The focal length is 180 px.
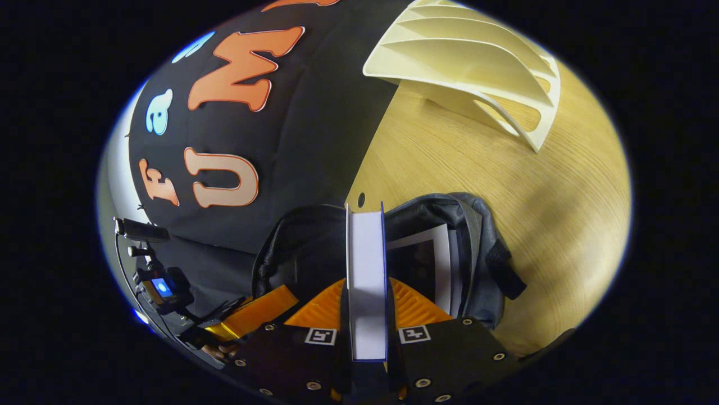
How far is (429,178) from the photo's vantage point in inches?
13.01

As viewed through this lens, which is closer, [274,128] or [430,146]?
[430,146]

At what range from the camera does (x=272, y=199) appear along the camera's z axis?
25.24 inches

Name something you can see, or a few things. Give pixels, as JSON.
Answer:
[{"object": "open schoolbag", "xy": [477, 235]}]

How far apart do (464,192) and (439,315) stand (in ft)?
0.705

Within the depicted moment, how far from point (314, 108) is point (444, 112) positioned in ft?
1.183

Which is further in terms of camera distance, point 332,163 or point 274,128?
point 332,163

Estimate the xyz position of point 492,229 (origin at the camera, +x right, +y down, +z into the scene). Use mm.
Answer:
(165, 31, 181)

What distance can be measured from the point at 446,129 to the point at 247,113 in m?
0.516

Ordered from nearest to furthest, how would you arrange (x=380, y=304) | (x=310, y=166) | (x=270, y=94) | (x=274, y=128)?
(x=380, y=304) → (x=270, y=94) → (x=274, y=128) → (x=310, y=166)

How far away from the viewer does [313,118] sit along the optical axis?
469 millimetres

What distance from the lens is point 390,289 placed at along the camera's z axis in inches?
4.78

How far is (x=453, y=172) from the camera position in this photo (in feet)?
0.896

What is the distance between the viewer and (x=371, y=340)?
0.104 meters

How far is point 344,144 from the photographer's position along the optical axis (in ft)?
1.892

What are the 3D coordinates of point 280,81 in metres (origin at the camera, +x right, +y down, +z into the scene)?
(-0.222, -0.392, 0.336)

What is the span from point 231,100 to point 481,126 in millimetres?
605

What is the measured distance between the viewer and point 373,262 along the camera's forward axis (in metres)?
0.140
